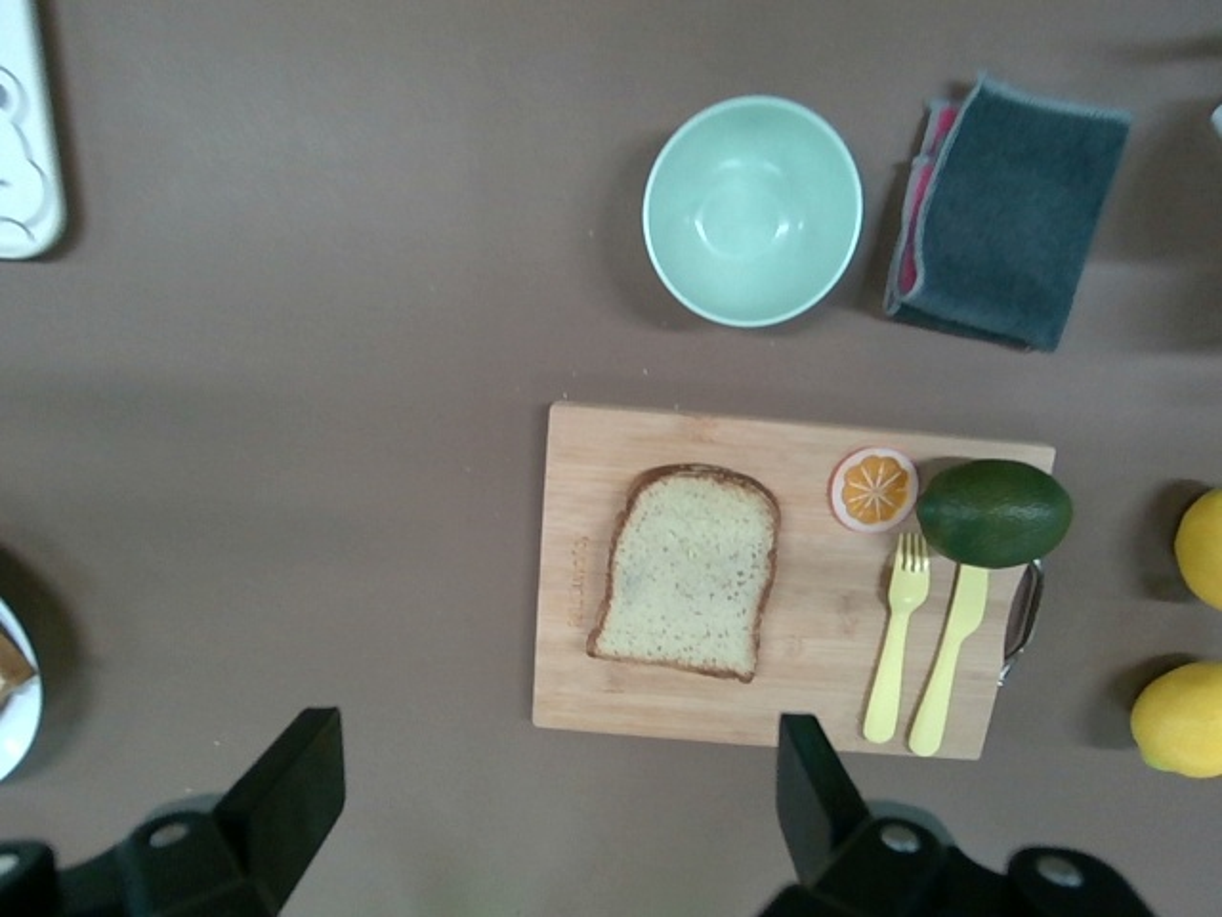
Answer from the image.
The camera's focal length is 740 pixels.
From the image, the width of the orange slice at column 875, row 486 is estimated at 0.057 m.
